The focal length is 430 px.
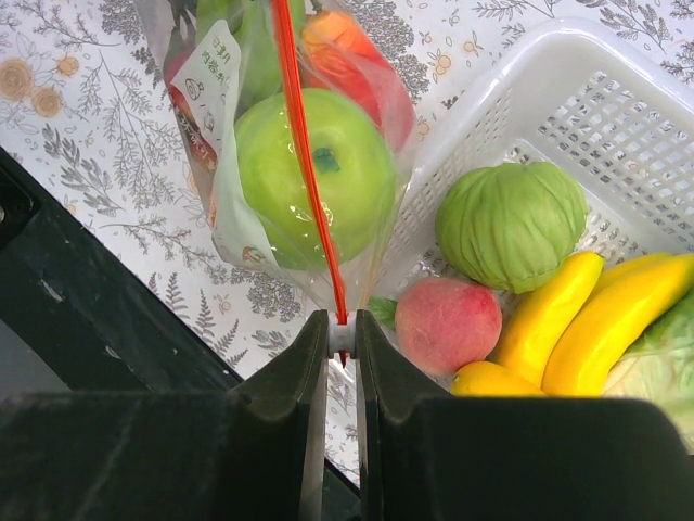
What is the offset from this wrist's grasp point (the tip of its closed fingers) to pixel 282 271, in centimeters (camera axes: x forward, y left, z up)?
(2.3, 2.5, 1.6)

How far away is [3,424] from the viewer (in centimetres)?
3.2

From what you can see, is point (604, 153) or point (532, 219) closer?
point (532, 219)

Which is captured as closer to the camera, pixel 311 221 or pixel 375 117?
pixel 311 221

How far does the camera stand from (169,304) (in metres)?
0.387

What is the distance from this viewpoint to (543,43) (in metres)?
0.256

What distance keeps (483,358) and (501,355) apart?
18 mm

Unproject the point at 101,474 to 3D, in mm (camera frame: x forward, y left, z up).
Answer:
(30, 17, -15)

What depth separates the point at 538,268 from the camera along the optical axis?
0.867 feet

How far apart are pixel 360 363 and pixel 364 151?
96 millimetres

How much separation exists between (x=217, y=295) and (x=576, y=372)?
292mm

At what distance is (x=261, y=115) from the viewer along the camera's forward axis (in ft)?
0.537

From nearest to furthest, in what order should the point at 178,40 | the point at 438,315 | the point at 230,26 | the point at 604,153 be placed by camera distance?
the point at 230,26 < the point at 178,40 < the point at 438,315 < the point at 604,153

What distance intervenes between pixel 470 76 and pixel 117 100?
0.319 meters

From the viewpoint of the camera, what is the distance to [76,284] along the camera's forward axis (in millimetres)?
396

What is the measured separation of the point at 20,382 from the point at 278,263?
38.5cm

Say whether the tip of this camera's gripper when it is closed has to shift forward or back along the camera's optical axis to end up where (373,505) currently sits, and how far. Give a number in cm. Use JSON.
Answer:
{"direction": "back", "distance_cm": 8.0}

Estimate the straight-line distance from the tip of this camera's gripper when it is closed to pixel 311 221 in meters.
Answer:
0.039

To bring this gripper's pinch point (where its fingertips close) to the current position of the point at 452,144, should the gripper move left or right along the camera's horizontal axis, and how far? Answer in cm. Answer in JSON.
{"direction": "right", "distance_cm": 6.6}

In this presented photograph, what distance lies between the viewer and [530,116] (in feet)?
1.060

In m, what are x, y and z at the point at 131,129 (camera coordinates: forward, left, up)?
(0.389, 0.199, 0.125)

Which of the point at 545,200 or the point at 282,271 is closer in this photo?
the point at 282,271

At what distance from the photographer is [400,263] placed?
1.181 ft

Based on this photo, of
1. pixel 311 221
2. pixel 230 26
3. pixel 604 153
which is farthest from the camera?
pixel 604 153

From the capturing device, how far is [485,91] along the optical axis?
258mm

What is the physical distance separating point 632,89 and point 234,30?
0.237 metres

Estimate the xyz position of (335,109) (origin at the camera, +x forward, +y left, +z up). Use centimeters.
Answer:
(16.8, 0.5, 6.1)
